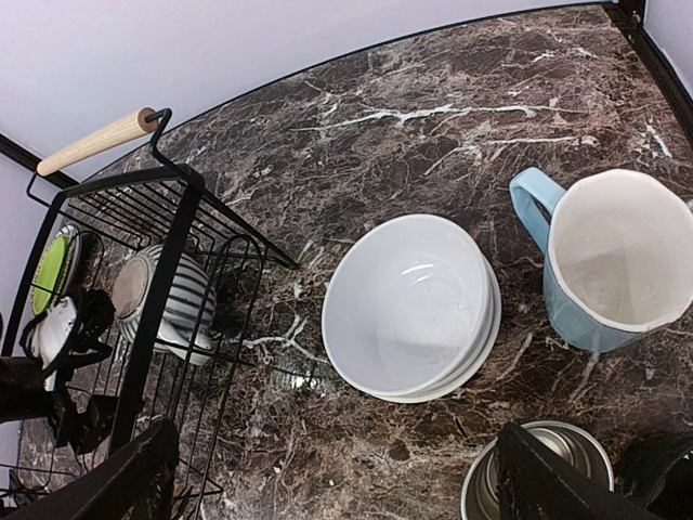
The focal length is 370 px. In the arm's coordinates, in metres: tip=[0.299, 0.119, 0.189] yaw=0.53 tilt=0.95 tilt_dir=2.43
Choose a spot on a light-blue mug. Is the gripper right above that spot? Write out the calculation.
Light-blue mug: at (606, 260)
Going straight down, the gripper lands at: (445, 427)
Offset right in the image ≈ 0.134 m
Offset up in the image ≈ 0.096 m
Image right, in the arm's axes = (cos(yaw), sin(yaw)) = (cos(0.53), sin(0.53)) = (0.863, 0.506)
Image up, in the arm's axes = (-sin(yaw), cos(yaw)) = (-0.506, 0.863)
Move = offset right × image right + offset up × image up = 0.134 × (0.863, 0.506) + 0.096 × (-0.506, 0.863) = (0.067, 0.151) m
Target = tip + move = (0.299, 0.119) + (0.067, 0.151) = (0.366, 0.270) m
Length of the move = √(0.067² + 0.151²) = 0.165 m
Lined up (within 0.02 m)? 0.165 ≥ 0.02, so no
